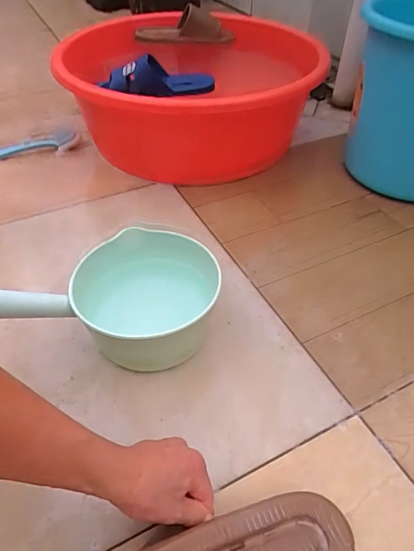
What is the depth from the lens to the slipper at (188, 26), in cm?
101.1
